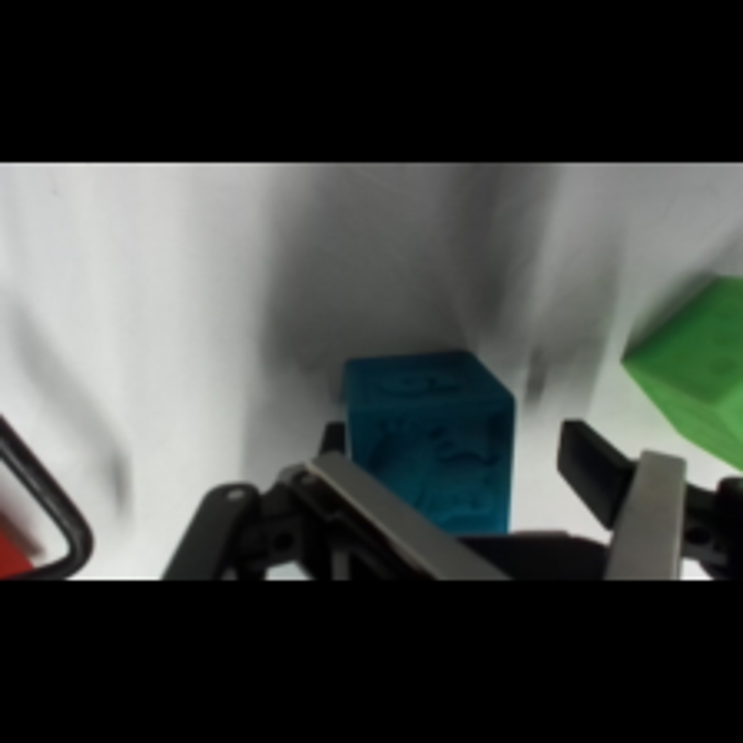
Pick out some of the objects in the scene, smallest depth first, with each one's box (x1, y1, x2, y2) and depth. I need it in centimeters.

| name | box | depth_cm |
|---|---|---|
| blue cube | [345, 352, 514, 537] | 13.1 |
| black wire handle | [0, 418, 93, 580] | 13.5 |
| green cube | [624, 279, 743, 471] | 15.1 |

